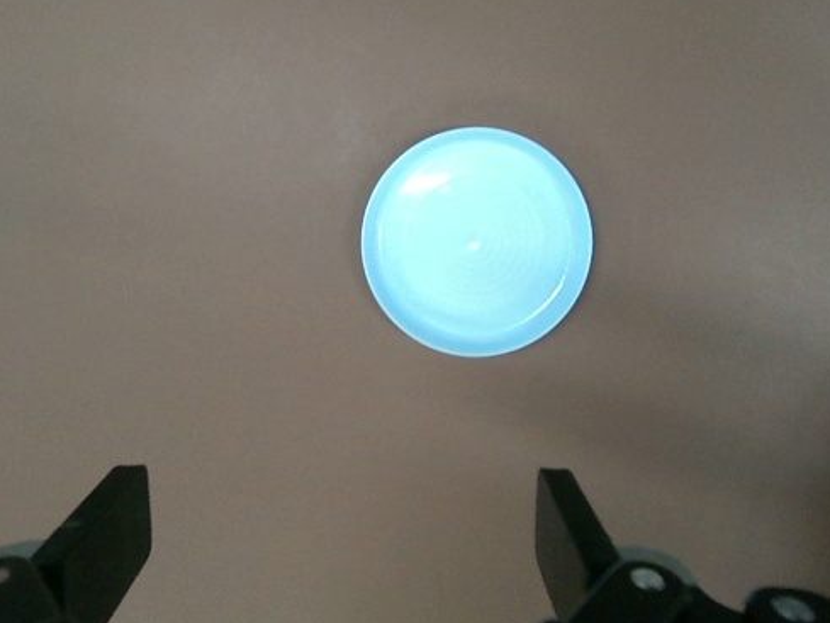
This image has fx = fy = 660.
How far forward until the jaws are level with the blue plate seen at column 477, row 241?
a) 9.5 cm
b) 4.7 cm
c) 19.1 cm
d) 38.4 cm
d
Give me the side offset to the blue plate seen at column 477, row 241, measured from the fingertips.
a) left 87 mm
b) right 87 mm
b
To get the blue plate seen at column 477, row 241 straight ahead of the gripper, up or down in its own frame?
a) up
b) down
a
